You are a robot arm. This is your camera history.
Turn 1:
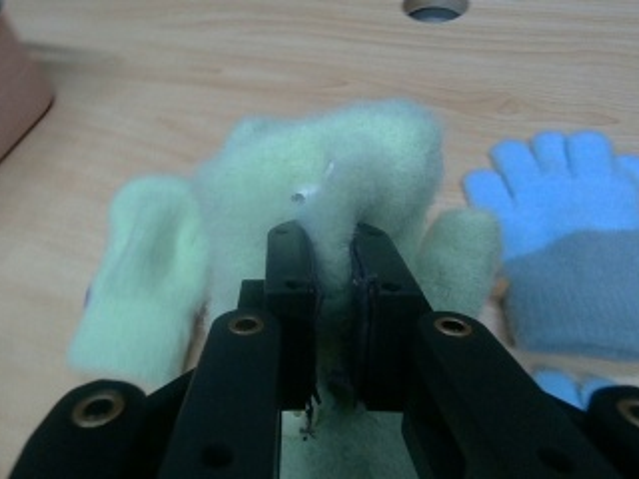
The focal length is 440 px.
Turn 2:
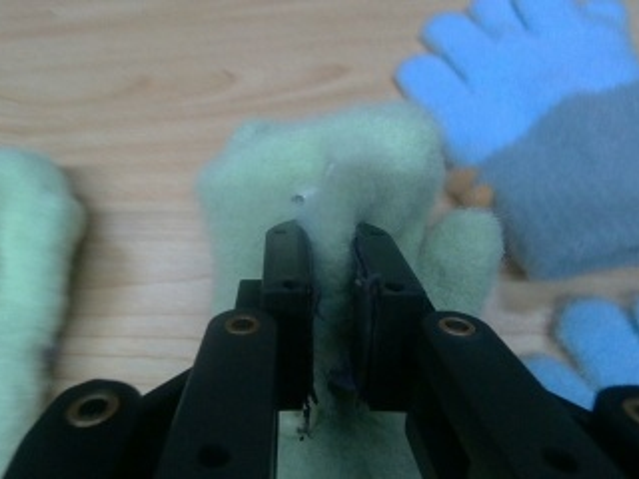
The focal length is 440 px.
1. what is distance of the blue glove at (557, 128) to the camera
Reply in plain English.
The camera is separated from the blue glove at (557, 128) by 14.6 cm.
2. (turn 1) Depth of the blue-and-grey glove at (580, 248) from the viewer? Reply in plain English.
Measured from the camera, the blue-and-grey glove at (580, 248) is 20.7 cm away.
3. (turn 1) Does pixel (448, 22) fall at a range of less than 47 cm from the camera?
Yes
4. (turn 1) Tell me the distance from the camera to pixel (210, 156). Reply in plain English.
The camera depth at pixel (210, 156) is 27.9 cm.
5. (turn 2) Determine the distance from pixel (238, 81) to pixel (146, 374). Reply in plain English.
The 3D distance between pixel (238, 81) and pixel (146, 374) comes to 12.9 cm.
